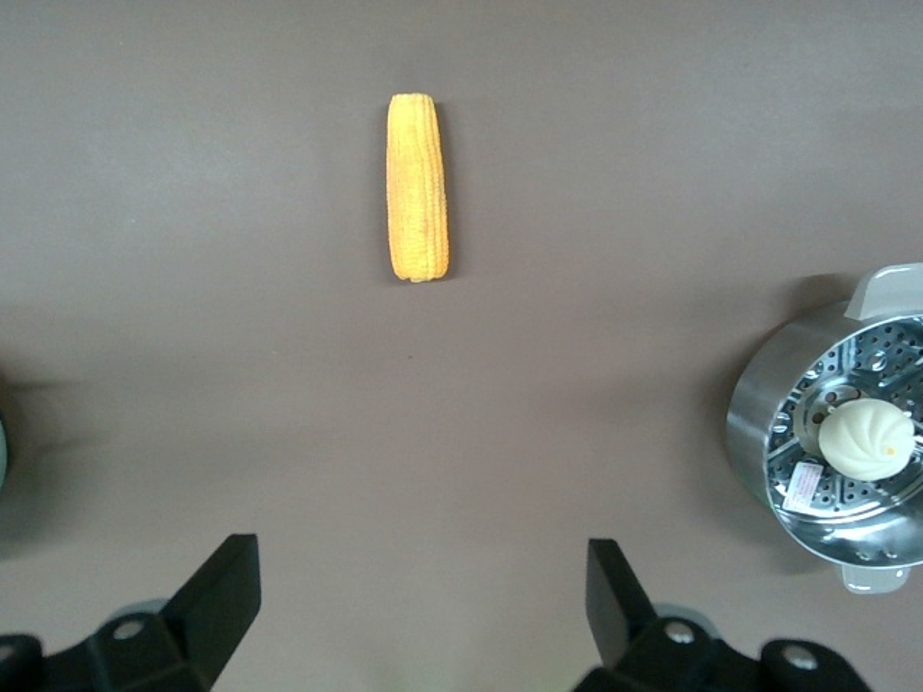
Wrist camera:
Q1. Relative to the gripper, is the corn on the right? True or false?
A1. False.

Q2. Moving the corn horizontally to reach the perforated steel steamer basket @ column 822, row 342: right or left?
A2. right

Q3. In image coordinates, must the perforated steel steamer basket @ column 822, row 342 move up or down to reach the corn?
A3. up

